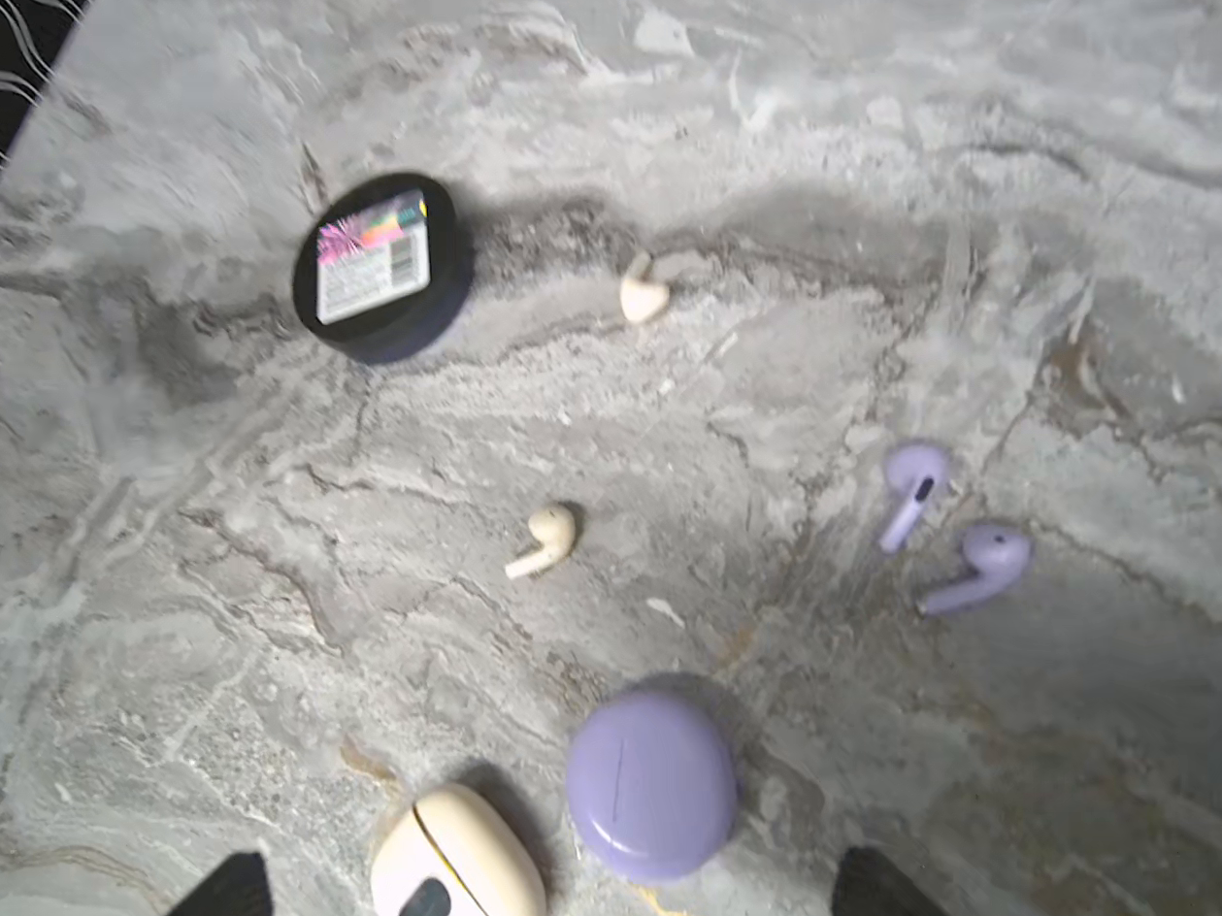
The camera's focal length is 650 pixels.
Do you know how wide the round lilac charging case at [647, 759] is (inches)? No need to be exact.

About 2 inches.

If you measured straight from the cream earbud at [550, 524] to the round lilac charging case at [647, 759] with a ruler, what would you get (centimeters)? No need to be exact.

About 8 centimeters.

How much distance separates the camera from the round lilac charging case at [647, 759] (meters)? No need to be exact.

About 0.19 meters.

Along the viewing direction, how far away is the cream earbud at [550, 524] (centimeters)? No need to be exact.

About 23 centimeters.

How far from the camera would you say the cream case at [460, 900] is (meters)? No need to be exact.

About 0.19 meters.

